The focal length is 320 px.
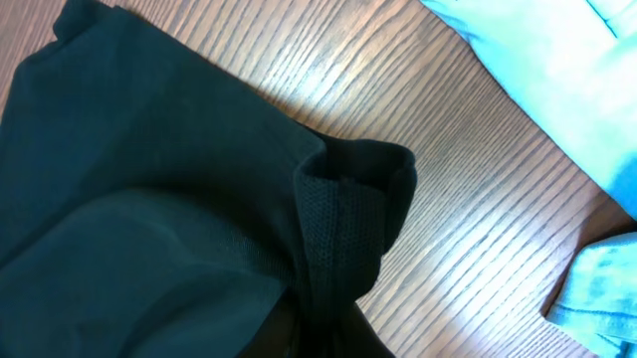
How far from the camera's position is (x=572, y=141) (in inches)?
9.02

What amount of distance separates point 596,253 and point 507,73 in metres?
0.152

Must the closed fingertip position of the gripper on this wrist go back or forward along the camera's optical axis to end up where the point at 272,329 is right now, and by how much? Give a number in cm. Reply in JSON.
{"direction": "back", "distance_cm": 3.2}

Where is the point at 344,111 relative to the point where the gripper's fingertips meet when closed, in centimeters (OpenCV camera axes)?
(2.4, -8.7, 16.4)

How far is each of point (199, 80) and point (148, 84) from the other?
0.157ft

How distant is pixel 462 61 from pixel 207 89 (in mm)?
201

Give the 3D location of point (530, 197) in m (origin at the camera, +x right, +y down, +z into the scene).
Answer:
(0.166, 0.015, 0.248)

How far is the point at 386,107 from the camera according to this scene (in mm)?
252

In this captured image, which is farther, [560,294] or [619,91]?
[560,294]

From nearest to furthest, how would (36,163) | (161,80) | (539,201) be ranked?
(539,201) < (161,80) < (36,163)

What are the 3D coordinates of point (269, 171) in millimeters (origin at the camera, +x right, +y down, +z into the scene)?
(-38, -5, 262)

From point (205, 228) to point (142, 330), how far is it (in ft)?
0.418

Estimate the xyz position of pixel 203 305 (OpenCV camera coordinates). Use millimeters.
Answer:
(-98, 112, 281)

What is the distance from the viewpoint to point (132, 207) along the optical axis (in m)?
0.281

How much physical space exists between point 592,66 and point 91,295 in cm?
44.9

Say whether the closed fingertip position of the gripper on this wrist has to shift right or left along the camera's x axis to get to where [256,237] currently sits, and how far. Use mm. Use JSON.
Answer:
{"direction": "left", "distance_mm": 48}

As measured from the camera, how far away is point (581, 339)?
0.860 feet

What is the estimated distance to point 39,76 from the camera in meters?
0.289

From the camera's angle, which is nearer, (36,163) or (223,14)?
(223,14)

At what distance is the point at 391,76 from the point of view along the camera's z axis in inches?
9.69

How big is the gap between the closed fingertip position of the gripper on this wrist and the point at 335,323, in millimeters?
28

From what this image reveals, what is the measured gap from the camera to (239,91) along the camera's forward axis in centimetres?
26.2

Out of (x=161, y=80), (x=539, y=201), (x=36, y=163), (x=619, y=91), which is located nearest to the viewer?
(x=619, y=91)

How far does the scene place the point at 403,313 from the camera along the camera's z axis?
28.8cm

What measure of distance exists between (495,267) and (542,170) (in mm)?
86

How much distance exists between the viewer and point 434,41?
236 mm

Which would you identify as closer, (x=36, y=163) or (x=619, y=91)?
(x=619, y=91)
